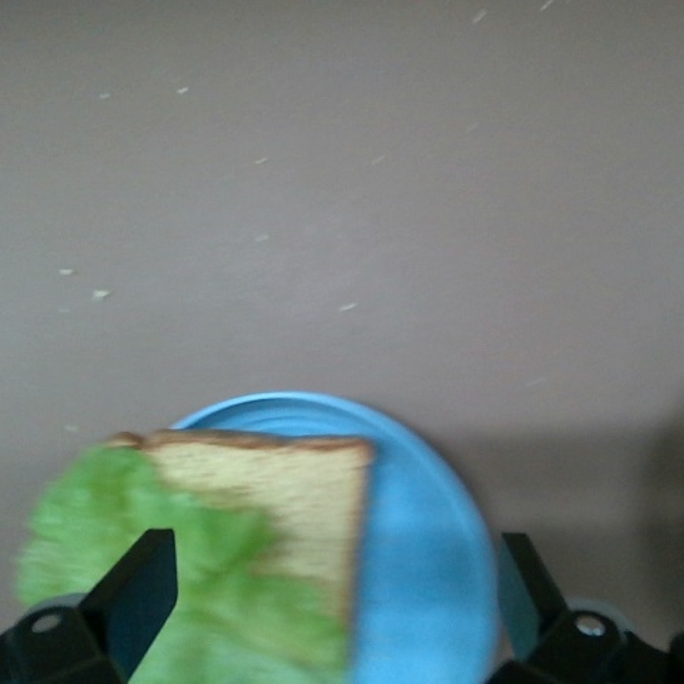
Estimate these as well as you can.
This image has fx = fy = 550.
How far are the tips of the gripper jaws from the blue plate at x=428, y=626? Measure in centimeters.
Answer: 14 cm
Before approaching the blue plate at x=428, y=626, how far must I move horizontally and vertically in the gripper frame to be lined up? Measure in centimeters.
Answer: right by 4 cm; down by 9 cm
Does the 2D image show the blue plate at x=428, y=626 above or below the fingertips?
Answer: below
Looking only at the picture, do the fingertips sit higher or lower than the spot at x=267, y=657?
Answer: higher
